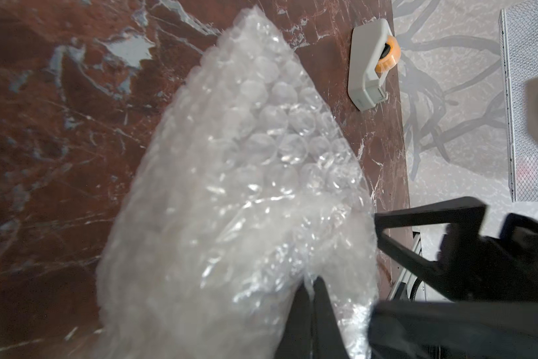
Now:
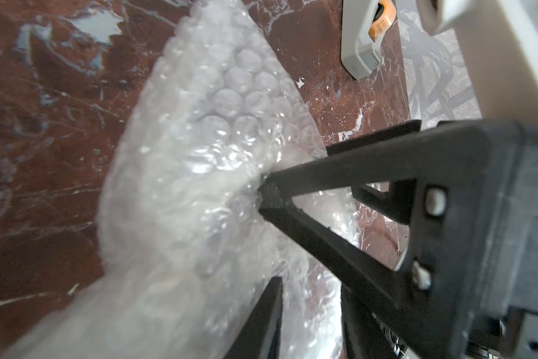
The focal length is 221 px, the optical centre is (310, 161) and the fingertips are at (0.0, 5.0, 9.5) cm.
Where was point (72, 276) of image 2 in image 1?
[71, 318]
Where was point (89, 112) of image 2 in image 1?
[112, 137]
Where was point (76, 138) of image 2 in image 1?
[95, 163]
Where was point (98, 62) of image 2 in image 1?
[126, 86]
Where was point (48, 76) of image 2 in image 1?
[75, 99]
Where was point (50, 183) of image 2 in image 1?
[62, 212]
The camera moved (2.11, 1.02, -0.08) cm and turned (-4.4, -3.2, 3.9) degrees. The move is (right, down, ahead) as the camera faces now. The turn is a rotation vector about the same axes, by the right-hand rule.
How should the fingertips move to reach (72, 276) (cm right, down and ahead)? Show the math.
In image 1: (71, 318)
Lens distortion: small
Corrected for the turn = (71, 318) rotated by (4.4, 3.2, -3.9) degrees = (116, 300)
Shift in x = 116 − 72 = 44 px
Pixels from centre = 116 − 310 = -194 px
Depth = (focal length × move right − pixels from centre × move ahead) / shift = (221 × 2.11 − (-194) × (-0.08)) / 44 = (466.31 − 15.52) / 44 = 450.79 / 44 = 10.2 cm
Right of the camera ≈ -11.0 cm
Down from the camera ≈ 5.0 cm
From the fingertips = (right, down, depth) − fingertips = (-11.0, 5.0, 10.2) − (0.0, 5.0, 9.5) = (-11.0, 0.0, 0.7) cm
Would closing now pinch that exact spot? no
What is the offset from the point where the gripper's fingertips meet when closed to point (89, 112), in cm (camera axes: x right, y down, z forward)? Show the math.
In image 1: (112, 137)
Lens distortion: small
Corrected for the turn = (112, 137) rotated by (4.4, 3.2, -3.9) degrees = (130, 134)
Shift in x = 130 − 89 = 41 px
Pixels from centre = 130 − 310 = -180 px
Depth = (focal length × move right − pixels from centre × move ahead) / shift = (221 × 2.11 − (-180) × (-0.08)) / 41 = (466.31 − 14.4) / 41 = 451.91 / 41 = 11.0 cm
Right of the camera = (x − centre x) × depth / focal length = (89 − 310) × 11.0 / 221 = -11.0 cm
Down from the camera = (y − centre y) × depth / focal length = (112 − 161) × 11.0 / 221 = -2.4 cm
From the fingertips = (right, down, depth) − fingertips = (-11.0, -2.4, 11.0) − (0.0, 5.0, 9.5) = (-11.0, -7.4, 1.5) cm
Would closing now pinch that exact spot? no
